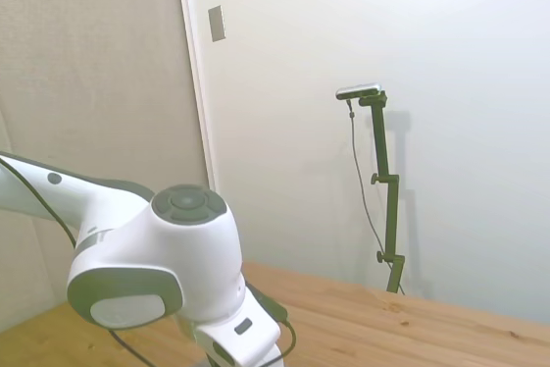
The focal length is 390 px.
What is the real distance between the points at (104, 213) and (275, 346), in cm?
24.0
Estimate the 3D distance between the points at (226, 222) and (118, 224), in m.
0.118
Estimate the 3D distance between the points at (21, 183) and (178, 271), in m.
0.191
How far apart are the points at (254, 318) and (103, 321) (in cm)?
15.9
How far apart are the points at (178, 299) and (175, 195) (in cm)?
10.3
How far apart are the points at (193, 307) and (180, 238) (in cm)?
9.6
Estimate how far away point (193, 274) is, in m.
0.374
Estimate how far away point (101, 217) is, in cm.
41.2
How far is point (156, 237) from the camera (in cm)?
35.5
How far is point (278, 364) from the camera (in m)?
0.435
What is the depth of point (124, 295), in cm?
35.5
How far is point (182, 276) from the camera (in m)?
0.375
